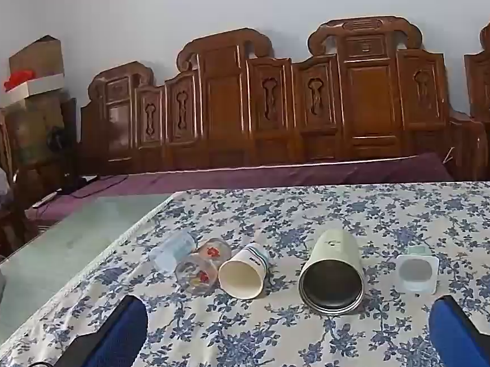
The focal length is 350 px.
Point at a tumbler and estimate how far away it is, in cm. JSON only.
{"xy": [333, 275], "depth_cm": 50.0}
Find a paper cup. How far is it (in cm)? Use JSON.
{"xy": [244, 271], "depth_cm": 53.0}
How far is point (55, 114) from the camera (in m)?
1.83
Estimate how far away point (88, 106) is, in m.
1.92
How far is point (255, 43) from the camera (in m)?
1.56
